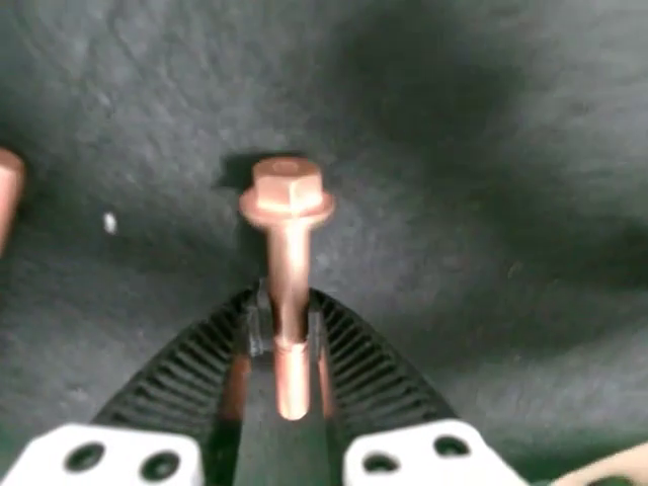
closer one (the surface at 145,225, the surface at 5,28) ... The surface at 5,28.
larger camera distance the surface at 314,404 or the surface at 420,138 ... The surface at 314,404.
farther object (the surface at 409,450 | the surface at 252,169) ... The surface at 252,169.
depth at the surface at 410,336 ... 13.3 centimeters.
range the surface at 420,138 to the surface at 409,450 ... 6.2 centimeters.
